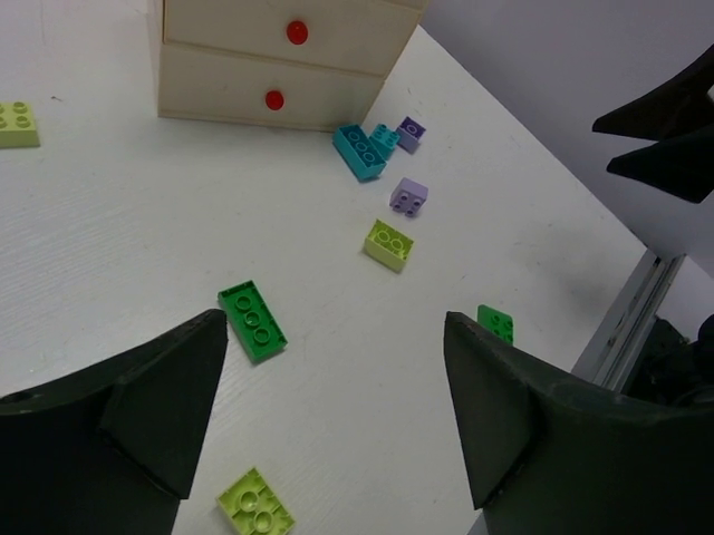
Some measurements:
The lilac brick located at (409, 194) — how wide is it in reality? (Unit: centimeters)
It's about 3.4 cm across.

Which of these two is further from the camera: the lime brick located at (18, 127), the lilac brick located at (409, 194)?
The lilac brick sits farther back.

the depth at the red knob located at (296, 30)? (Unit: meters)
Depth: 0.389 m.

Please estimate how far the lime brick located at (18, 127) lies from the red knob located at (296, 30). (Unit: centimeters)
About 24.7 cm apart.

